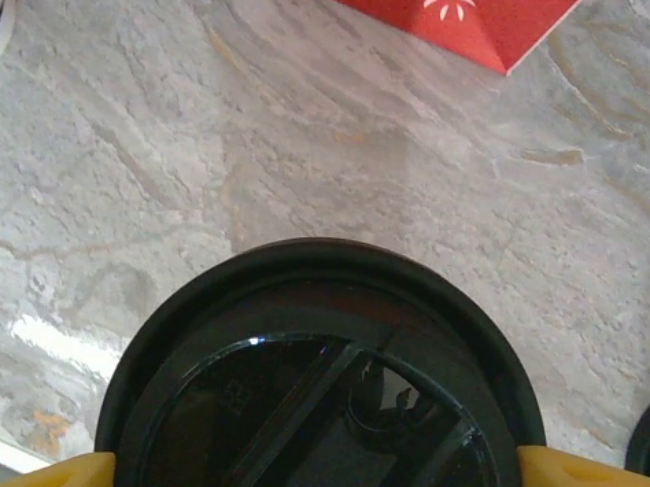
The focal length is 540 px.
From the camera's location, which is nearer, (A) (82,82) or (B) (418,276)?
(B) (418,276)

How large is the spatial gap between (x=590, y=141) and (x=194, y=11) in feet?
0.54

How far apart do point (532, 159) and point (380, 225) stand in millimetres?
65

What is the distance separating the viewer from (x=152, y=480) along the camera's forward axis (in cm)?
8.8

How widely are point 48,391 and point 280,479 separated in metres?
0.16

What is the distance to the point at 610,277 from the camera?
0.706 feet

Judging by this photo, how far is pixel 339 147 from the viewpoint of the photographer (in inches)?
8.44

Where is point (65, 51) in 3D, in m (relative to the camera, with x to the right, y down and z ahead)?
(-0.103, -0.076, 0.214)

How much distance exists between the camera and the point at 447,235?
215 millimetres

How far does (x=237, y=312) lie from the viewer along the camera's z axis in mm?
89

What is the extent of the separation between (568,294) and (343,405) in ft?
0.52

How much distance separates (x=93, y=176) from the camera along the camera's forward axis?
213 mm

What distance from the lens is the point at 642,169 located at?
21.6 centimetres

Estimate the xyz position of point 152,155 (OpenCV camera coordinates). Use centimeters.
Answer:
(-6.9, -3.5, 21.3)

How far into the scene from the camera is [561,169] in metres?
0.21

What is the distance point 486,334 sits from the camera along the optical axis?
0.10 m

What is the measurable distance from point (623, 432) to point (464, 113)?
0.14m

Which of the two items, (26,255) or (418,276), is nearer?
(418,276)

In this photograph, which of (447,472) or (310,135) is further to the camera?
(310,135)

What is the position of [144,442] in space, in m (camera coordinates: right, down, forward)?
(-0.031, 0.034, 0.088)

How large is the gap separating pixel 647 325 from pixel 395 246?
106 mm
